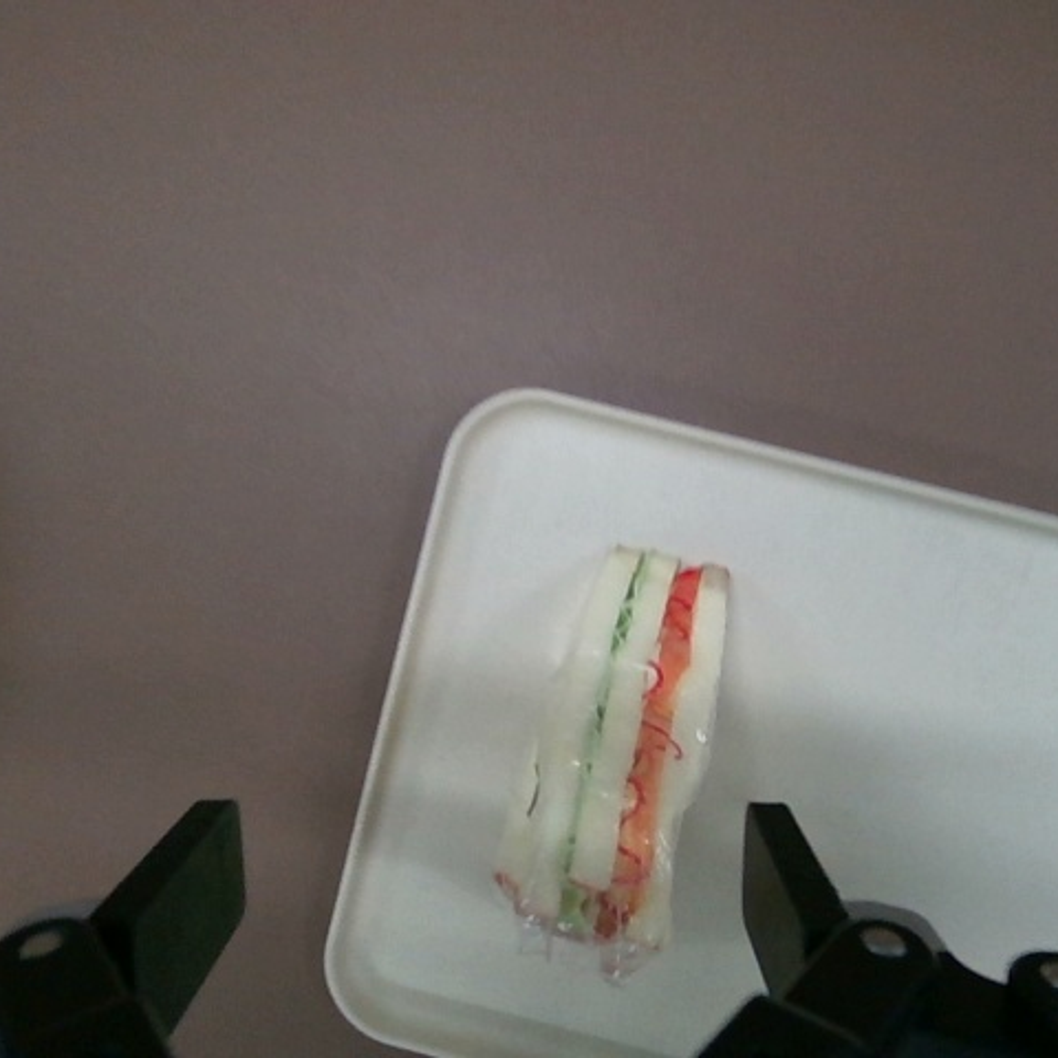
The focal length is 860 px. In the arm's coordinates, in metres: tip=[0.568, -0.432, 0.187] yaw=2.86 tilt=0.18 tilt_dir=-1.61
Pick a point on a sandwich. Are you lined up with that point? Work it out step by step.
Sandwich: at (624, 761)
Spot straight below the gripper: (551, 677)
Offset right in the picture ≈ 0.026 m
Offset up in the picture ≈ -0.015 m
Picture right, in the arm's axes = (cos(yaw), sin(yaw)) = (cos(2.86), sin(2.86)) = (-0.961, 0.278)
Picture up, in the arm's axes = (-sin(yaw), cos(yaw)) = (-0.278, -0.961)
Move = offset right · picture right + offset up · picture up = 0.026 · (-0.961, 0.278) + (-0.015) · (-0.278, -0.961) = (-0.021, 0.022) m
Target = tip + move = (0.568, -0.432) + (-0.021, 0.022) = (0.547, -0.410) m
Distance to move = √((-0.021)² + 0.022²) = 0.030 m
Lined up (within 0.02 m)? 0.030 ≥ 0.02, so no
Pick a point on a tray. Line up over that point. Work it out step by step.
Tray: at (955, 662)
Spot straight below the gripper: (551, 677)
Offset right in the picture ≈ 0.158 m
Offset up in the picture ≈ 0.004 m
Picture right, in the arm's axes = (cos(yaw), sin(yaw)) = (cos(2.86), sin(2.86)) = (-0.961, 0.278)
Picture up, in the arm's axes = (-sin(yaw), cos(yaw)) = (-0.278, -0.961)
Move = offset right · picture right + offset up · picture up = 0.158 · (-0.961, 0.278) + 0.004 · (-0.278, -0.961) = (-0.153, 0.040) m
Target = tip + move = (0.568, -0.432) + (-0.153, 0.040) = (0.415, -0.392) m
Distance to move = √((-0.153)² + 0.040²) = 0.158 m
Lined up before the move (within 0.02 m)? 0.158 ≥ 0.02, so no
